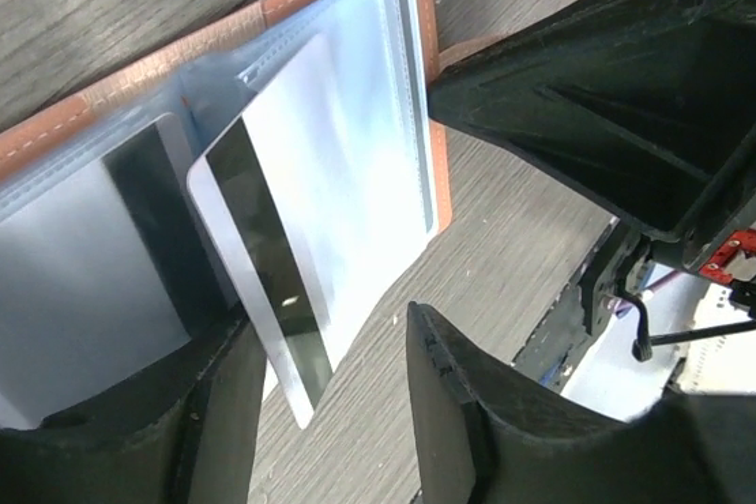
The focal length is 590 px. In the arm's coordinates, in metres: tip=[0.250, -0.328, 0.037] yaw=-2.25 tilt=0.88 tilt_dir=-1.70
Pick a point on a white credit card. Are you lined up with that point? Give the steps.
White credit card: at (311, 224)
Going straight down, the gripper lands at: (314, 300)
Gap right in the picture ≈ 0.001 m
Gap up in the picture ≈ 0.021 m
Picture right, in the arm's axes = (cos(yaw), sin(yaw)) = (cos(-2.25), sin(-2.25)) = (-0.628, -0.778)
Picture up, in the arm's axes = (-sin(yaw), cos(yaw)) = (0.778, -0.628)
Move = gap right × picture right + gap up × picture up = 0.001 × (-0.628, -0.778) + 0.021 × (0.778, -0.628) = (0.016, -0.014) m
Goal = tip + move = (0.250, -0.328) + (0.016, -0.014) = (0.266, -0.342) m
Distance to move = √(0.016² + (-0.014)²) = 0.021 m
Lined up (within 0.02 m)? 0.021 ≥ 0.02, so no
